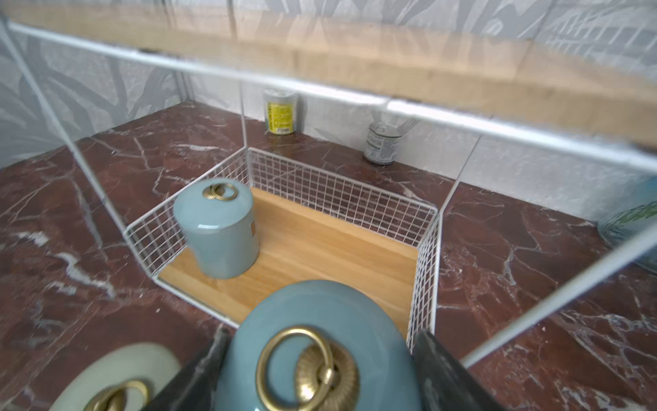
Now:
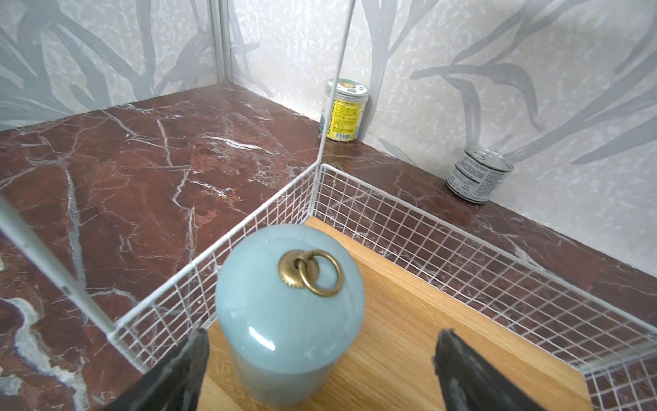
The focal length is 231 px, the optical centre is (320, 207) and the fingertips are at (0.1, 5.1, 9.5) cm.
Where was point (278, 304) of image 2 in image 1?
[203, 207]
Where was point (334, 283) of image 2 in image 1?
[233, 194]
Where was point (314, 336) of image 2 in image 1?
[222, 217]
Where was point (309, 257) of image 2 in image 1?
[218, 186]
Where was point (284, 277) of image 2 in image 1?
[206, 196]
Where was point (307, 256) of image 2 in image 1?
[216, 185]
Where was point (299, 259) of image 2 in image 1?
[212, 187]
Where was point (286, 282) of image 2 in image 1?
[207, 198]
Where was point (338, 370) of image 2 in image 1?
[259, 261]
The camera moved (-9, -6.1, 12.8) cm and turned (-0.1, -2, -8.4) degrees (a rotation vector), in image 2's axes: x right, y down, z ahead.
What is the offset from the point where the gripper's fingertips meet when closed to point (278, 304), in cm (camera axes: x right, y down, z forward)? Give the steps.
Same point in image 1: (203, 207)
Lens distortion: small
Corrected for the turn = (203, 207) rotated by (0.1, 2, 8.4) degrees = (214, 190)
Disparity in y = 190 - 304 = -114 px
Pixels from centre = 190 - 207 = -17 px
Depth = (focal length * move down - pixels from centre * move ahead) / disparity = (231 * (-6.1) - (-17) * 12.8) / (-114) = (-1409.1 - (-217.6)) / (-114) = -1191.5 / (-114) = 10.5 cm
Right of the camera ≈ -1.9 cm
Down from the camera ≈ 4.1 cm
Offset = (right, down, depth) - fingertips = (-1.9, 4.1, 10.5) - (0.1, 5.1, 9.5) = (-2.0, -1.0, 1.0) cm
Between the fingers? maybe
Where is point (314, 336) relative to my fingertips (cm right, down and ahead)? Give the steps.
Same point in image 1: (222, 217)
Lens distortion: small
Corrected for the turn = (222, 217) rotated by (0.1, 2, 8.4) degrees = (231, 203)
Disparity in y = 203 - 336 = -133 px
Pixels from centre = 203 - 207 = -4 px
Depth = (focal length * move down - pixels from centre * move ahead) / disparity = (231 * (-6.1) - (-4) * 12.8) / (-133) = (-1409.1 - (-51.2)) / (-133) = -1357.9 / (-133) = 10.2 cm
Right of the camera ≈ -0.3 cm
Down from the camera ≈ 5.3 cm
Offset = (right, down, depth) - fingertips = (-0.3, 5.3, 10.2) - (0.1, 5.1, 9.5) = (-0.4, 0.2, 0.7) cm
Between the fingers? yes
